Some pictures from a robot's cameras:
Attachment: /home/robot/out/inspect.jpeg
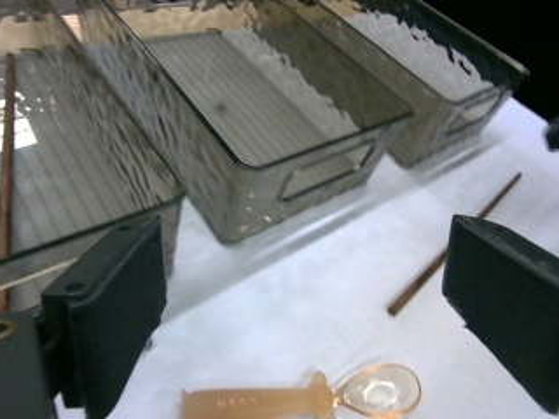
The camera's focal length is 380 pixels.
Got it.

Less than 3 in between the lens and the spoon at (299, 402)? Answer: No
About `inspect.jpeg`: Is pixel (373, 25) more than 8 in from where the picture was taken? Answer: Yes
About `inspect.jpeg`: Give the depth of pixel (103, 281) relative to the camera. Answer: 2.7 in
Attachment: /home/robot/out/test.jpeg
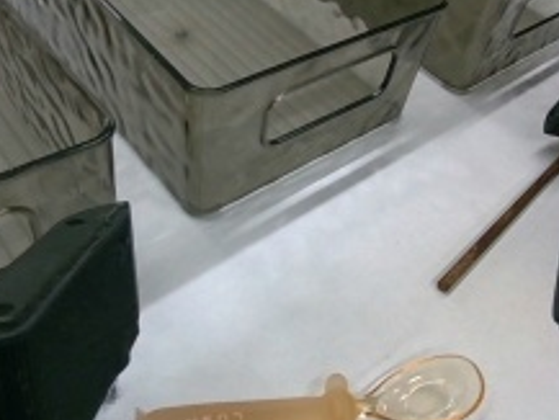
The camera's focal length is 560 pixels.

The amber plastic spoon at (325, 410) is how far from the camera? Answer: 8.1 in
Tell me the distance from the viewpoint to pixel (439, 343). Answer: 9.3 in
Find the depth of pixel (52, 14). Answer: 11.6 in
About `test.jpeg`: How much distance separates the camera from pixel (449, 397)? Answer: 8.7 in
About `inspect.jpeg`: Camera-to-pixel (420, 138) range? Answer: 13.0 in
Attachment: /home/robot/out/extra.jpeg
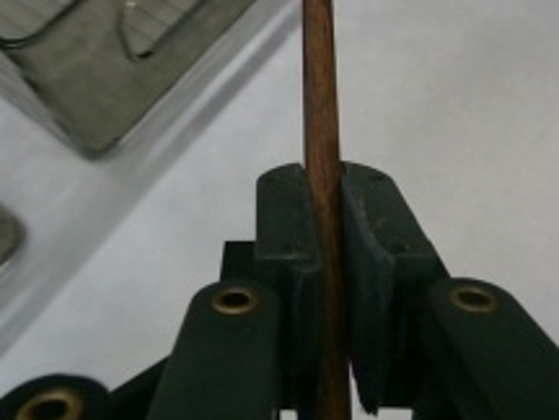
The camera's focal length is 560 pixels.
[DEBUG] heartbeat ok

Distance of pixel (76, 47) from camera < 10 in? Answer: Yes
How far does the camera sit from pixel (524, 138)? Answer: 8.9 in
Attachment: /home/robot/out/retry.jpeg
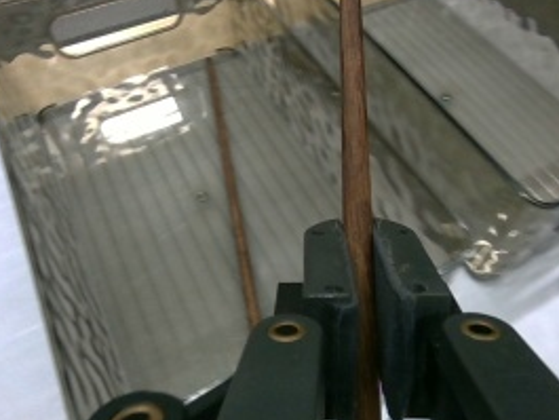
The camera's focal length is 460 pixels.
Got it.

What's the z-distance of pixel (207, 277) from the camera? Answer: 9.9 in
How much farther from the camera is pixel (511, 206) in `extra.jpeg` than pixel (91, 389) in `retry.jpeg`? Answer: 1.8 in
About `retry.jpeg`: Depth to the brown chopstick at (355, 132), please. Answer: 4.7 in
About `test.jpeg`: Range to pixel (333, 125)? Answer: 11.1 in
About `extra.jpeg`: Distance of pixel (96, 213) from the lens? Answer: 8.7 in
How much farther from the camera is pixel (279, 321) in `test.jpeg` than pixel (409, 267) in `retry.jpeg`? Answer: 6.0 in
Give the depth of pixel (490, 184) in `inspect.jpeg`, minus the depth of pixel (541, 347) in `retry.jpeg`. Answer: 6.1 in
